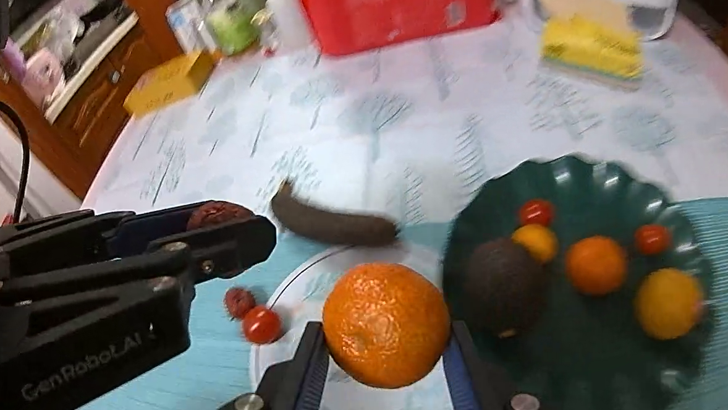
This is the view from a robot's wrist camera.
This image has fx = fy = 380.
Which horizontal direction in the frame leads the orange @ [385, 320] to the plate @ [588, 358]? right
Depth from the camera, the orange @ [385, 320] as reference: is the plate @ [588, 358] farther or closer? farther
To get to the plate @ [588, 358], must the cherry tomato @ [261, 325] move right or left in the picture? right
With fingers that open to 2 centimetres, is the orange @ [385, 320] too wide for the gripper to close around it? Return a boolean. true
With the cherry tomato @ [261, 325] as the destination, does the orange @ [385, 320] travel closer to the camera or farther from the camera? farther
